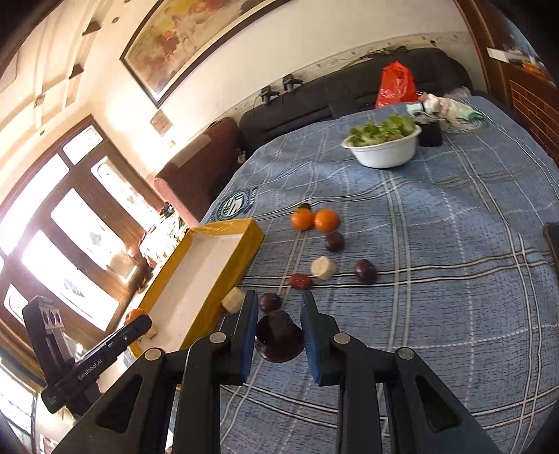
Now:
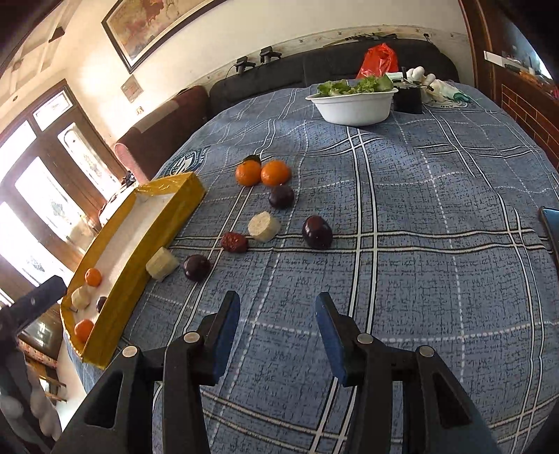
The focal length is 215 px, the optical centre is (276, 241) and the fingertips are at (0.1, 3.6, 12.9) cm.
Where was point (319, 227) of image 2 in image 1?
[367, 269]
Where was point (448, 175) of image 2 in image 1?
[464, 212]
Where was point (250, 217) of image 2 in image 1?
[310, 259]
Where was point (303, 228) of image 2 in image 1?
[355, 269]
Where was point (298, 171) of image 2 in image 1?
[345, 217]
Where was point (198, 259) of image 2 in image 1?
[271, 296]
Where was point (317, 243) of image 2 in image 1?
[366, 280]
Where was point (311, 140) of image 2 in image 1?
[351, 184]
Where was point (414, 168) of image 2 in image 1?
[438, 208]
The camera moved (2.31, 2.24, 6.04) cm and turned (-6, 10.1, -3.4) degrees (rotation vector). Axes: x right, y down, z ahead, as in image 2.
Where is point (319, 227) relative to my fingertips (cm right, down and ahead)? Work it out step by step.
Match in image 1: (367, 269)
Lens distortion: too large to triangulate
Estimated depth ≈ 17.2 cm
Right of the camera = (x - centre x) * depth / focal length = (319 - 276) * 17.2 / 215 = 3.4 cm
Down from the camera = (y - centre y) * depth / focal length = (227 - 241) * 17.2 / 215 = -1.1 cm
Offset = (right, down, depth) - fingertips = (3.4, -1.1, 17.2) - (0.1, 3.6, 12.9) = (3.3, -4.7, 4.3) cm
Between the fingers? no
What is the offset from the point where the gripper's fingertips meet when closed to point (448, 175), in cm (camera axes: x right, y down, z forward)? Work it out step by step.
Match in image 1: (464, 212)
Lens distortion: too large to triangulate
Estimated depth ≈ 15.6 cm
Right of the camera ≈ 17.2 cm
Down from the camera ≈ -6.5 cm
Offset = (right, down, depth) - fingertips = (17.2, -6.5, 15.6) - (0.1, 3.6, 12.9) = (17.1, -10.1, 2.7) cm
Between the fingers? no
